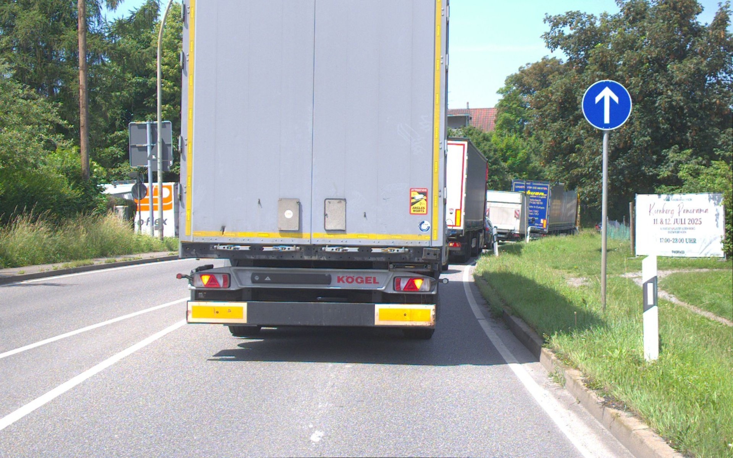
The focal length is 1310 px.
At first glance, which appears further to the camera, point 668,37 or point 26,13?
point 26,13

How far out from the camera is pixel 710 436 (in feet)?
24.2

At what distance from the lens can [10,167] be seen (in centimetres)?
2990

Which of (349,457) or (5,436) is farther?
(5,436)

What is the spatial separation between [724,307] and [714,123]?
1846 centimetres

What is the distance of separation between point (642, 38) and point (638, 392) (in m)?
33.5

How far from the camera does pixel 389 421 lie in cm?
938

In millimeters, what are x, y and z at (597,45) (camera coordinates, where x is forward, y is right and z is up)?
(49505, 8839, 6709)

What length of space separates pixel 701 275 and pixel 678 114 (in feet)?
40.0

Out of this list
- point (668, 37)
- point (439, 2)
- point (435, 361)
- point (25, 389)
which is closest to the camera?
point (25, 389)

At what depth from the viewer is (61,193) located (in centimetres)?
3523

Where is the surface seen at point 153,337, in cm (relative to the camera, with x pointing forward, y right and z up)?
(1504, -242, -130)

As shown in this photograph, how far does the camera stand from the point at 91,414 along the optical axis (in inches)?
373

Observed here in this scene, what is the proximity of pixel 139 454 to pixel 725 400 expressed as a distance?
3880mm

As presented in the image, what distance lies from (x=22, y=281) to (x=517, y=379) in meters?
15.0

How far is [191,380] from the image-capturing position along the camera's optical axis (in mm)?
11382

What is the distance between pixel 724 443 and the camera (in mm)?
7121

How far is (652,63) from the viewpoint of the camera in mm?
41453

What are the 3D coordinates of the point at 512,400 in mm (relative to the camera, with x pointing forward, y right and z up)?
(10453, 1190, -1401)

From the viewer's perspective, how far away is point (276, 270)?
14.1 metres

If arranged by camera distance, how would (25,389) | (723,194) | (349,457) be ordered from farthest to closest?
(723,194)
(25,389)
(349,457)

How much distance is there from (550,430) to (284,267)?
20.6 ft

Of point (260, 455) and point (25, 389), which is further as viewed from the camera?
point (25, 389)
